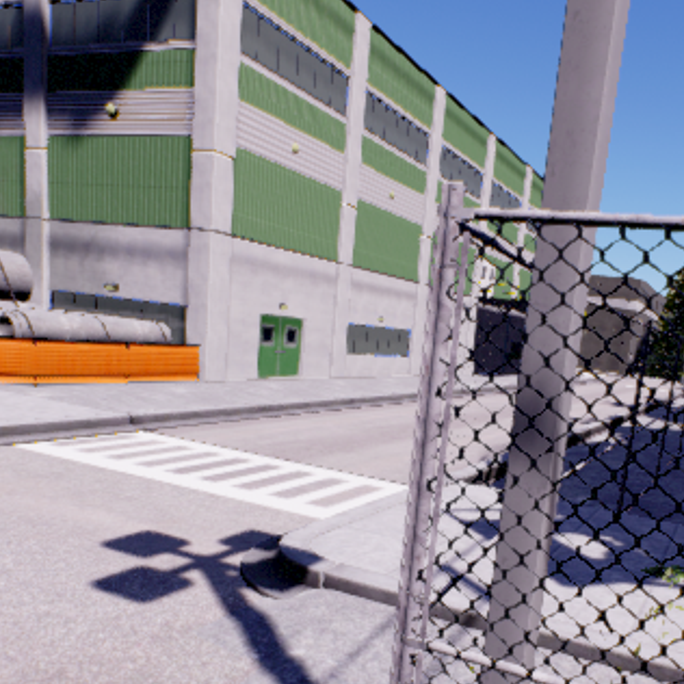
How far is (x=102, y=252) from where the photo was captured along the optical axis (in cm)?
2841

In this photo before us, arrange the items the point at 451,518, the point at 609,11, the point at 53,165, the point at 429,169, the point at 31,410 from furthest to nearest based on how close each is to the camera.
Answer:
the point at 429,169, the point at 53,165, the point at 31,410, the point at 451,518, the point at 609,11

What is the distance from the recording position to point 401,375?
126 feet

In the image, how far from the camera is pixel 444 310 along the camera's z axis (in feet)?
8.12

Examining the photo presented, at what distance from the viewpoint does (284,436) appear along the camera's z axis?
54.1ft

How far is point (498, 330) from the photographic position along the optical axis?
51165mm

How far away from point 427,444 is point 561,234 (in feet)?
2.94

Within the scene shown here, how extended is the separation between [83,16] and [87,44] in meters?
0.94

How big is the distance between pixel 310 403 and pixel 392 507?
1198 cm

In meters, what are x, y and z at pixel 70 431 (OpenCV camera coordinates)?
(-5.15, 1.90, 14.51)

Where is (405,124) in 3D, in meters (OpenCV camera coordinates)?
(3.50, -10.34, 36.73)

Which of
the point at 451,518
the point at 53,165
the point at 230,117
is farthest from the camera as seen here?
the point at 53,165

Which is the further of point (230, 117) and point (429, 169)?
point (429, 169)

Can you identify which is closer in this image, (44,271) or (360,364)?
(44,271)

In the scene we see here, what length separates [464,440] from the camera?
18.2 m

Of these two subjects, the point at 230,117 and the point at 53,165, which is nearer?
the point at 230,117

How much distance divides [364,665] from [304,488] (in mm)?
6341

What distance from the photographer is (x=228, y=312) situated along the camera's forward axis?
26.6 m

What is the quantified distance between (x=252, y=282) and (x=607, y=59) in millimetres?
25480

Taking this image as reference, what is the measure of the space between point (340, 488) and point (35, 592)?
5735 mm

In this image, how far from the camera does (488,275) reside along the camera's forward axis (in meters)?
48.0

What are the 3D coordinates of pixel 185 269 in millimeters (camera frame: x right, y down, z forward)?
(-5177, -2224, 26315)

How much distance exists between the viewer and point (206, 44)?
25.5m
